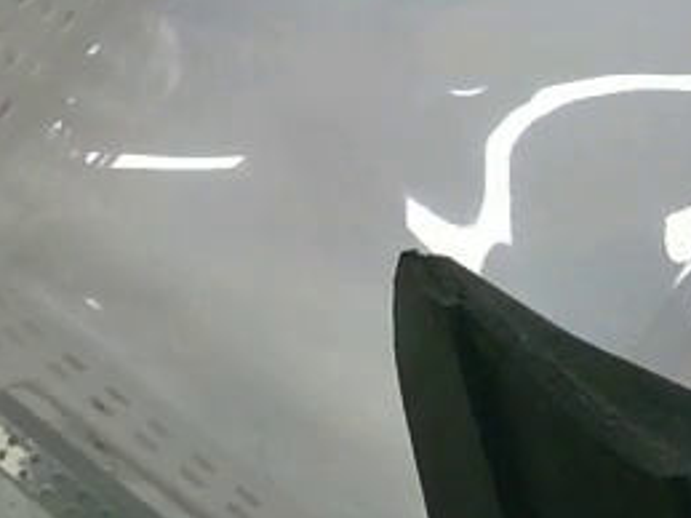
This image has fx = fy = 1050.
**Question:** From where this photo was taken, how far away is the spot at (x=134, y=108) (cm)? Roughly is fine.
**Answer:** 31 cm

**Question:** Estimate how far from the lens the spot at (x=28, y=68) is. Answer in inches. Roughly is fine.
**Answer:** 11 in

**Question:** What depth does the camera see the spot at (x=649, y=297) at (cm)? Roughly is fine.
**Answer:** 30 cm

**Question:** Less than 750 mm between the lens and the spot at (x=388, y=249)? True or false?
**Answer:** true

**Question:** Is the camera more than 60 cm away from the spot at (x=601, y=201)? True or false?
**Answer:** false

